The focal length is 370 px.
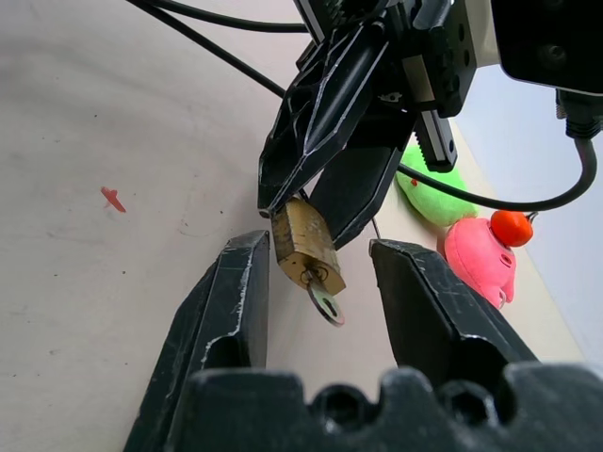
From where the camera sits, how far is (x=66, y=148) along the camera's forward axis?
0.548ft

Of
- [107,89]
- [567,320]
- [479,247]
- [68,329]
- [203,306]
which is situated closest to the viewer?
[203,306]

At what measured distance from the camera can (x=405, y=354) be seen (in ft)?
0.27

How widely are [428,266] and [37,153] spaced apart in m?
0.17

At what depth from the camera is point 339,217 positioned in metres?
0.13

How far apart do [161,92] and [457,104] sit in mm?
171

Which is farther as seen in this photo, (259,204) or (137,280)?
(137,280)

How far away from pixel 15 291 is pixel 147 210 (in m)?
0.07

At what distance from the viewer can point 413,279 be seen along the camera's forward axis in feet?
0.25

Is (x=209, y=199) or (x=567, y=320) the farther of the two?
(x=567, y=320)

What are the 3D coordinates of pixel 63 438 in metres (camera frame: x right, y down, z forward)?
(-0.076, 0.069, 0.118)

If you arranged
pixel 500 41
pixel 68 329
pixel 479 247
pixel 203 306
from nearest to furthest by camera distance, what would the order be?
pixel 203 306
pixel 500 41
pixel 68 329
pixel 479 247

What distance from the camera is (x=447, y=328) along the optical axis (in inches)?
2.50

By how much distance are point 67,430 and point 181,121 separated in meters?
0.17

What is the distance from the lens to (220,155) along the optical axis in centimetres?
23.1

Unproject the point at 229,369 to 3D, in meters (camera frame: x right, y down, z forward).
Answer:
(-0.012, 0.024, 0.062)

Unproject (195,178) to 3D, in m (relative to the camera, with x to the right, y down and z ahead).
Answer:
(-0.058, -0.027, 0.209)

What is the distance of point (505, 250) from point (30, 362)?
1.246 ft

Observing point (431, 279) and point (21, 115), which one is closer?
point (431, 279)

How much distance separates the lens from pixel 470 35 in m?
0.13

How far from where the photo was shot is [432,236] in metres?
0.38

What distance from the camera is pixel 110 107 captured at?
194mm

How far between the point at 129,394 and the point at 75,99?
0.466ft
